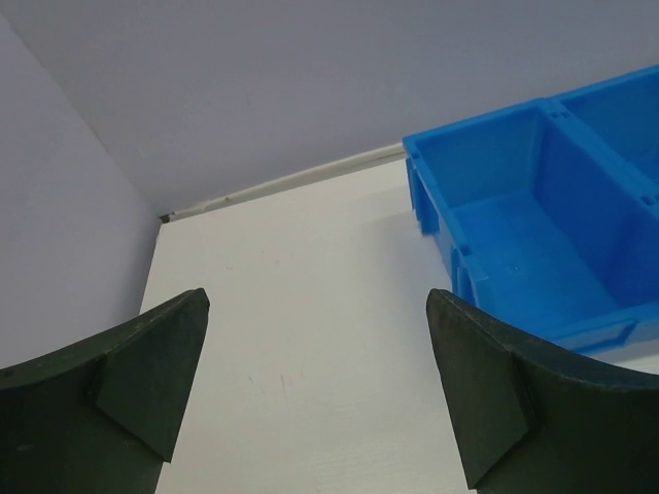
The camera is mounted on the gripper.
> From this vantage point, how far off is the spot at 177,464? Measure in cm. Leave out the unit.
36.1
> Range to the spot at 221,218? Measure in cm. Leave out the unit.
59.0
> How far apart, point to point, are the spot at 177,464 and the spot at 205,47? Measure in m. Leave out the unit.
0.460
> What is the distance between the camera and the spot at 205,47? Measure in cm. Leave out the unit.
48.8
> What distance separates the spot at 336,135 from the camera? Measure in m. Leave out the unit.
0.597
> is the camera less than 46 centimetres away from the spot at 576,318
yes
